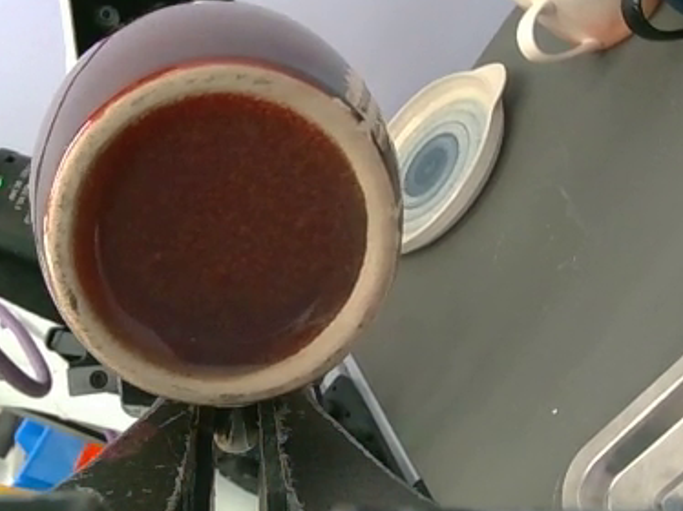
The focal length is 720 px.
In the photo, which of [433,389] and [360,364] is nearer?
[433,389]

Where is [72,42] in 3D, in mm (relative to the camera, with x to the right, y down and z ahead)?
(-93, -74, 239)

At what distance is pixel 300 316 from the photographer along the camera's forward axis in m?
0.097

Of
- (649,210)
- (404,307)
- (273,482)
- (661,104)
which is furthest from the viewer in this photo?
(404,307)

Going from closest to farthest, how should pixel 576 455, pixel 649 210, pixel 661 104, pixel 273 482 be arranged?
pixel 273 482 < pixel 576 455 < pixel 649 210 < pixel 661 104

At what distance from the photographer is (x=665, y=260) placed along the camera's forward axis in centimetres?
44.0

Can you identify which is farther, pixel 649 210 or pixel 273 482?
pixel 649 210

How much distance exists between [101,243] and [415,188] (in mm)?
610

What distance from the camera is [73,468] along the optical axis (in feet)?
3.276

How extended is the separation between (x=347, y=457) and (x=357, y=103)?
0.144ft

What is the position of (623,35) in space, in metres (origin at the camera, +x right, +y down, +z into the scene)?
(0.208, -0.164, 0.555)

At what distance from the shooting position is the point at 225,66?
0.083 metres

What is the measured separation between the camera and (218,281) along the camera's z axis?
0.095 m

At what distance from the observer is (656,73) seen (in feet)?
1.700

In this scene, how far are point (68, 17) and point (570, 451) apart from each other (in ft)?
1.173

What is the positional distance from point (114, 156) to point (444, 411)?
47.5 centimetres

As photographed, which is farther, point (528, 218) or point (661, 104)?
point (528, 218)

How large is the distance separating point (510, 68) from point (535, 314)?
0.271 metres

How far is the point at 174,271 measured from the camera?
94mm

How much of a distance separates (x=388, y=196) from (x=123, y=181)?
0.110ft

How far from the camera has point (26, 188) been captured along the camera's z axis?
0.949 feet

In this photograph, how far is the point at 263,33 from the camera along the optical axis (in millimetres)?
93

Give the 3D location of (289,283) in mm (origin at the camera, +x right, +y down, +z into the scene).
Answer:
(-7, 4, 96)
